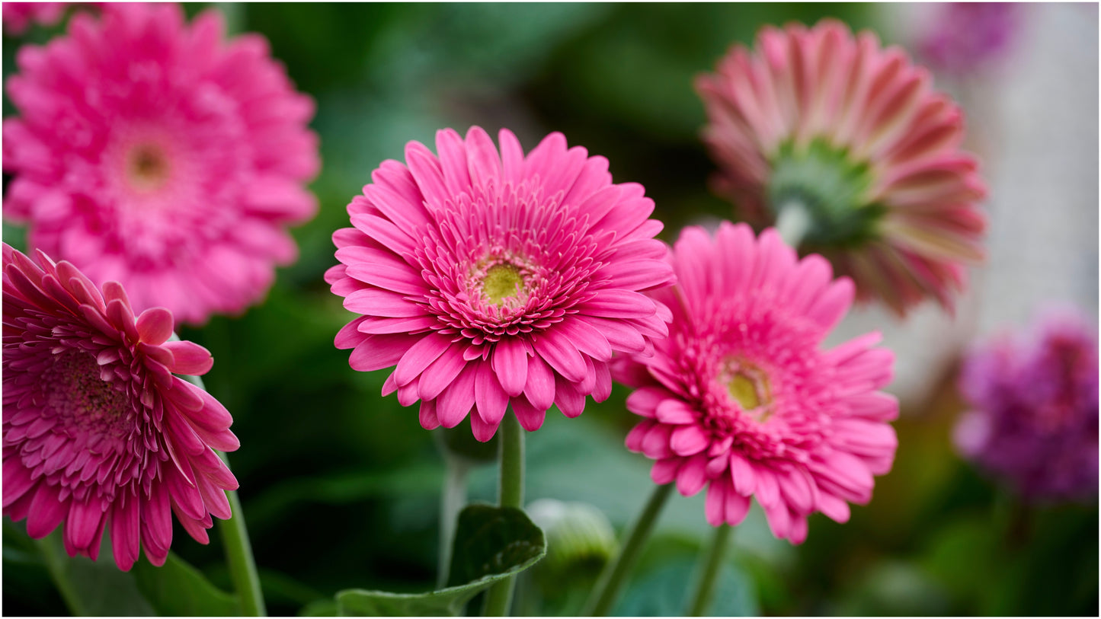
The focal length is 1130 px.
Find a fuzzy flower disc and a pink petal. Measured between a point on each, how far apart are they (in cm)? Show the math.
Fuzzy flower disc: at (497, 279), depth: about 29.5 cm
Pink petal: at (618, 304), depth: about 26.9 cm
Offset across the image: about 3.1 cm
Depth offset = 29.5 - 26.9 = 2.6 cm
Distance = sqrt(offset across the image^2 + depth offset^2) = sqrt(3.1^2 + 2.6^2) = 4.0 cm
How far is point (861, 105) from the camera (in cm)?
39.5
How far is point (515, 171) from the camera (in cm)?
28.9
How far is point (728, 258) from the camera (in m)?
0.32
